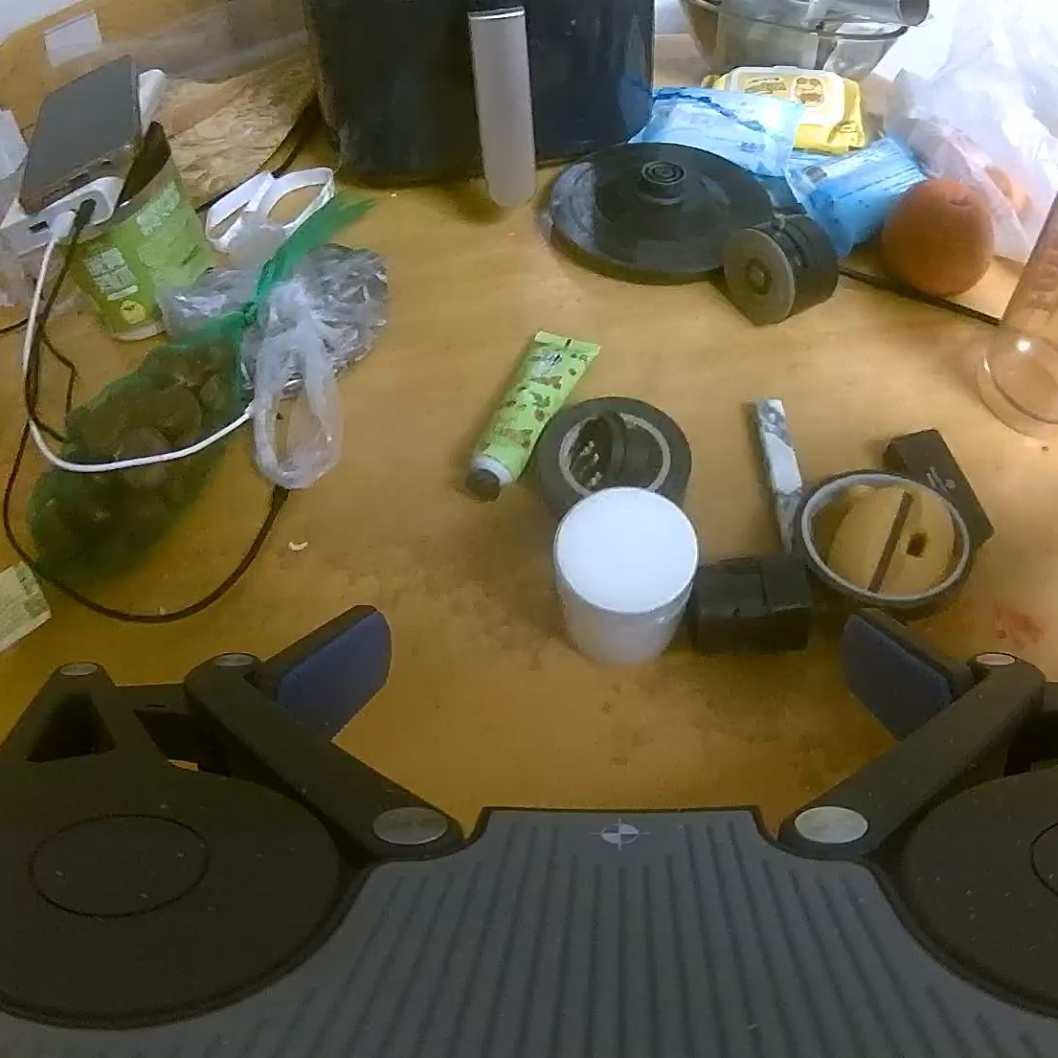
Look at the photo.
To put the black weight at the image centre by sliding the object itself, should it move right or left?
Left
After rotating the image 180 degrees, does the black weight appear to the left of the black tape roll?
Yes
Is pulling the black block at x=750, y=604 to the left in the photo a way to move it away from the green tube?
No
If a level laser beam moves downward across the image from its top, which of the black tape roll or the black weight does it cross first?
The black weight
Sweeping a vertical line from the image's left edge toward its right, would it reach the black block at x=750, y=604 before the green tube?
No
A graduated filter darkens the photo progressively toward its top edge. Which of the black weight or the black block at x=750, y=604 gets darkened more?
The black weight
